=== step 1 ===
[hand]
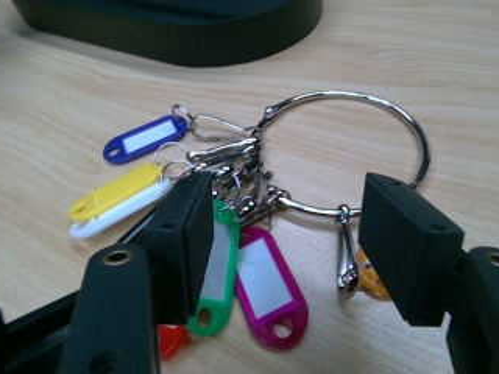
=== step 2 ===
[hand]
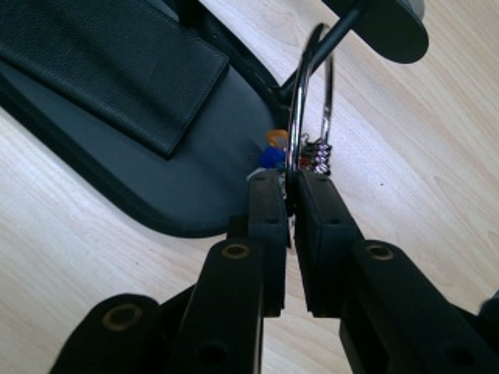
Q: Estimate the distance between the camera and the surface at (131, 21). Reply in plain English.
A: The surface at (131, 21) is at a depth of 10.8 in.
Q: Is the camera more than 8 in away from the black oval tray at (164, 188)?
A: yes
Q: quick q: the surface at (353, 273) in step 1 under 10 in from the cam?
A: yes
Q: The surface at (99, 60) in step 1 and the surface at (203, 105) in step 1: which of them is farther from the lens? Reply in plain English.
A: Depth comparison of the surface at (99, 60) in step 1 and the surface at (203, 105) in step 1: the farther is the surface at (99, 60) in step 1.
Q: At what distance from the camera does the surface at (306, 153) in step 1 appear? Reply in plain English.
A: The z-distance from the camera to the surface at (306, 153) in step 1 is 6.7 in.
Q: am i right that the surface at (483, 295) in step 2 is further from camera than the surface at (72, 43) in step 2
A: yes
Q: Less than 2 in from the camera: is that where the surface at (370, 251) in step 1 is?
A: no
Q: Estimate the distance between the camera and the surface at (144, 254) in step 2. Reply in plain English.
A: The surface at (144, 254) in step 2 sits 11.3 in from the camera.
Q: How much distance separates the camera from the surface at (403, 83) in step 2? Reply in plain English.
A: The surface at (403, 83) in step 2 is at a depth of 11.8 in.
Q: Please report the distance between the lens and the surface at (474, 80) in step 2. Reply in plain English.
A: In camera coordinates, the surface at (474, 80) in step 2 has a depth of 12.0 in.
